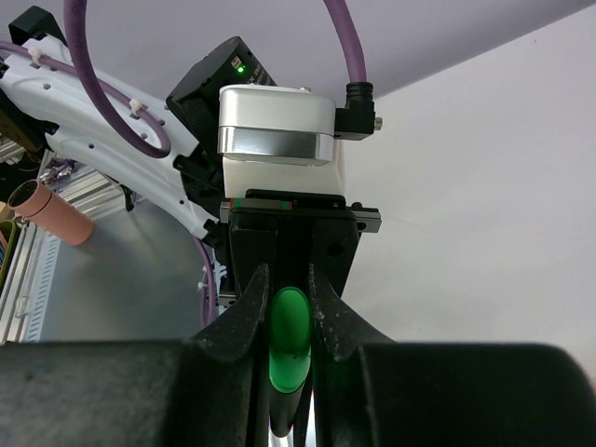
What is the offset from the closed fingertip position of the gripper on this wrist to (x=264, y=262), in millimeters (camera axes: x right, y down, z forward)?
(-13, -3, 21)

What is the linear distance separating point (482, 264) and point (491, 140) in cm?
20.7

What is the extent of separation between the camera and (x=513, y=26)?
680 millimetres

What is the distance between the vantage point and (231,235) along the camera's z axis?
0.163 meters

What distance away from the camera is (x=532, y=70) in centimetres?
58.7

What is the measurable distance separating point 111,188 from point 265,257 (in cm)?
74.6

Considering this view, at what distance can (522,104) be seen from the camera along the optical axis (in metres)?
0.556

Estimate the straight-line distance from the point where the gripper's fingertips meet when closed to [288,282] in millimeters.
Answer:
43

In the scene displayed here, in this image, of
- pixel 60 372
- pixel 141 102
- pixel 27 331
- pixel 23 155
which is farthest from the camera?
pixel 23 155

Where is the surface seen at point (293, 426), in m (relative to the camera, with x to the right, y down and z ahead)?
(-0.001, 0.098, 0.176)

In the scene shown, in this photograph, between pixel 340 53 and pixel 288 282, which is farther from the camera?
pixel 340 53

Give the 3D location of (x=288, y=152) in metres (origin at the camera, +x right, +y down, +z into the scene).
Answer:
(-0.003, -0.026, 0.130)

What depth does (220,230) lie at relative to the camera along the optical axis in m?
0.413

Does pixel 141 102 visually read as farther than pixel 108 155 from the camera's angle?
No

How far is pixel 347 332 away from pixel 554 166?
0.533m

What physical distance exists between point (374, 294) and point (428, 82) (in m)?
0.412

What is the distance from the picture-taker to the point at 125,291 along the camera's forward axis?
0.622 metres

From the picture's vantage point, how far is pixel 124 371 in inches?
1.30

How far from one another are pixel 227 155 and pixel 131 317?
54.2 cm

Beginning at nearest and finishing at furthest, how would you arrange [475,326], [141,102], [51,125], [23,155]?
[141,102], [51,125], [475,326], [23,155]

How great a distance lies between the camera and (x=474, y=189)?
1.658ft

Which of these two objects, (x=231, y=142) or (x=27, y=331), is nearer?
(x=231, y=142)

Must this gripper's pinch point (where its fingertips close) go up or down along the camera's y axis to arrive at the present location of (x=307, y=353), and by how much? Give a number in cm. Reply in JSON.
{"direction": "down", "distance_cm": 2.1}

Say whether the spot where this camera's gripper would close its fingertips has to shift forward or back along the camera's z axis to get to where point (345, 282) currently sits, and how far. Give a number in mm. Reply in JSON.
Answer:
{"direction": "forward", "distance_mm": 28}

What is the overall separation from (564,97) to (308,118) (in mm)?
592

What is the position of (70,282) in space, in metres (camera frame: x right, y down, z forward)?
(-0.423, 0.109, 0.676)

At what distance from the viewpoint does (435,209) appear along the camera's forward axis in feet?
1.669
